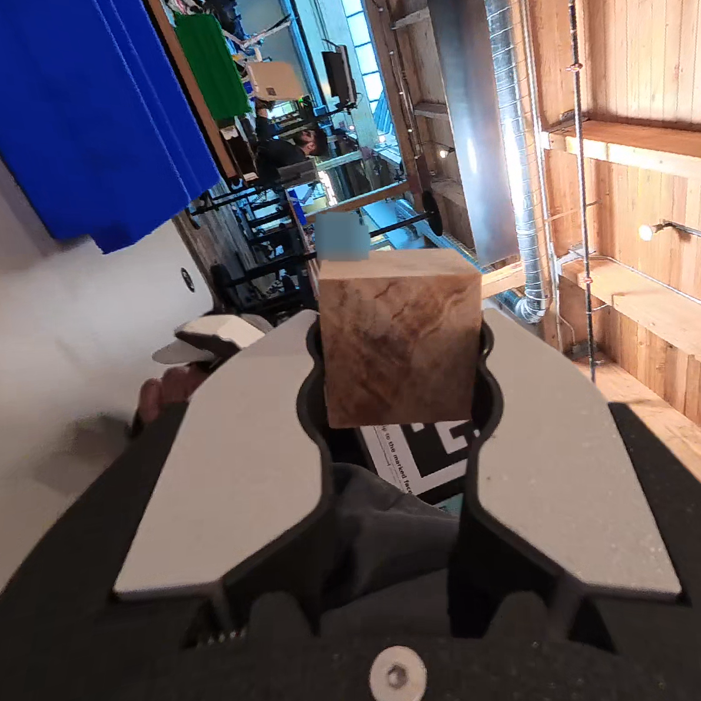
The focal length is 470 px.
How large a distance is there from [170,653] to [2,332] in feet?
0.932

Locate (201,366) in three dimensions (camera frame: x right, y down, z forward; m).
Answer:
(-0.099, 0.011, 0.342)

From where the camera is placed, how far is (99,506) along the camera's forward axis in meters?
0.077

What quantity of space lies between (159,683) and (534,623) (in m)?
0.041

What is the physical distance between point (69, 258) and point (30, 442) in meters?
0.167

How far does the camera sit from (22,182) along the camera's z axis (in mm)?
355

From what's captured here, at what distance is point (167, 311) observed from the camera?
541 millimetres

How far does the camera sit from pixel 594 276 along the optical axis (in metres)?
4.176

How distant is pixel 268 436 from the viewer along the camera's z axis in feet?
0.282

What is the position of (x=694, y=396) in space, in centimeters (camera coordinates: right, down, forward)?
(300.1, 39.8, 376.2)

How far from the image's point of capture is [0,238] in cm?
31.4

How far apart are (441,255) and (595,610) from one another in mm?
92

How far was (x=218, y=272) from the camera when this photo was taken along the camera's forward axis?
12.929ft

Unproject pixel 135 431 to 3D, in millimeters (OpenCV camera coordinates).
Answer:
(-153, 60, 371)

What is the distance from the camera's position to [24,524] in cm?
24.6

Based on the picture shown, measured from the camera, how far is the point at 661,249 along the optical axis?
355.9cm
